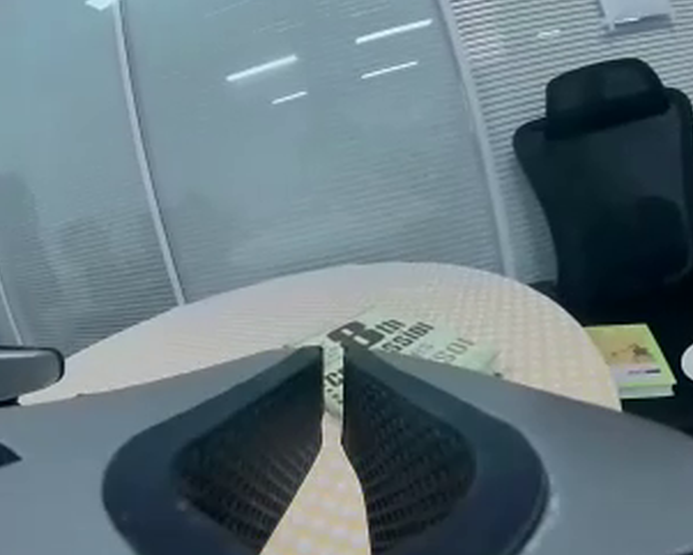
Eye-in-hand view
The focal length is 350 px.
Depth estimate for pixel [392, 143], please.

It's 95.7 cm away.

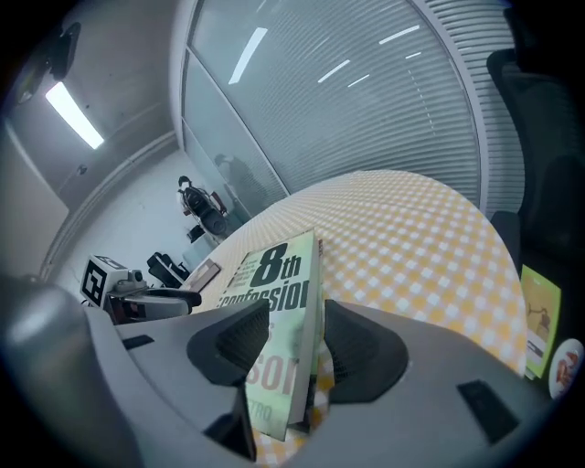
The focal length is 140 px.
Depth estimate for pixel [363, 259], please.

It's 16.7 cm away.

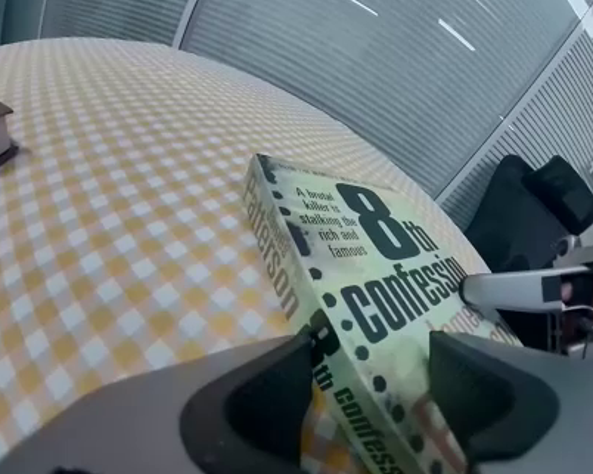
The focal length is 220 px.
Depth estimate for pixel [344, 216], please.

It's 15.8 cm away.

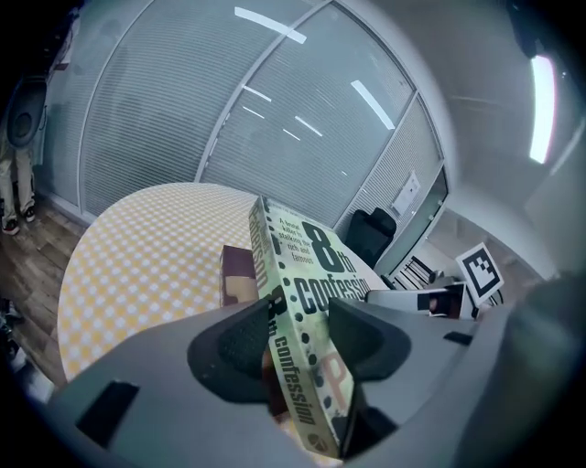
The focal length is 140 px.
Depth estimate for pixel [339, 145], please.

It's 83.7 cm away.

